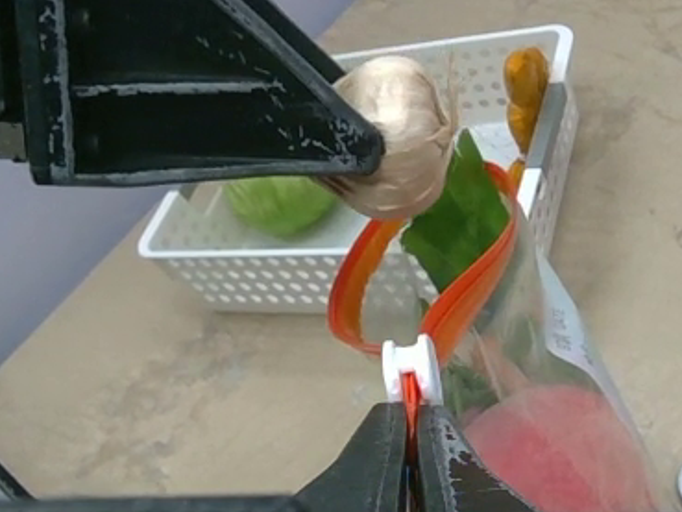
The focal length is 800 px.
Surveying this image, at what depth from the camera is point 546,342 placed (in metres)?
0.22

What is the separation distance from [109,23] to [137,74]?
0.045 feet

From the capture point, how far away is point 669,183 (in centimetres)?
53.1

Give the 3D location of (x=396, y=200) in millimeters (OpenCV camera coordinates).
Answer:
(16, -16, 232)

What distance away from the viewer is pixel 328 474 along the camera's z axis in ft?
0.35

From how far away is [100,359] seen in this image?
0.68 metres

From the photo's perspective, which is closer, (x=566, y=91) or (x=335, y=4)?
(x=566, y=91)

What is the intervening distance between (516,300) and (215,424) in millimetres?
397

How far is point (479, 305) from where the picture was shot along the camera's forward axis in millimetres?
201

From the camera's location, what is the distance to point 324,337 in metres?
0.58

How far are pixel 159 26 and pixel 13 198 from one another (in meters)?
0.58

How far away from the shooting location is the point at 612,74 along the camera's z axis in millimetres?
625

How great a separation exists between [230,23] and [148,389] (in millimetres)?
469

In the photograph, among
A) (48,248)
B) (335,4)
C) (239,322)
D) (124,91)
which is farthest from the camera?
(335,4)

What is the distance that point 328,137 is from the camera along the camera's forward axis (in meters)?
0.21

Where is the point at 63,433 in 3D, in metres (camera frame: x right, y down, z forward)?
(-0.208, 0.134, 0.637)

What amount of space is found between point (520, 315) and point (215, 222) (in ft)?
1.52

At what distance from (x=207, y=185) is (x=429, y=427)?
54.5 cm

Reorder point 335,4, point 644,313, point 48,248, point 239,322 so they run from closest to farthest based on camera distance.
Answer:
point 644,313, point 239,322, point 48,248, point 335,4

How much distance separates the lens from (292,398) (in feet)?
1.83

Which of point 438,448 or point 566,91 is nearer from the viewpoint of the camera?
point 438,448

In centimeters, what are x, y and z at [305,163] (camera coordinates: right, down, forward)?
(-0.9, -2.5, 21.7)

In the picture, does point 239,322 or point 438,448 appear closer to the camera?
point 438,448
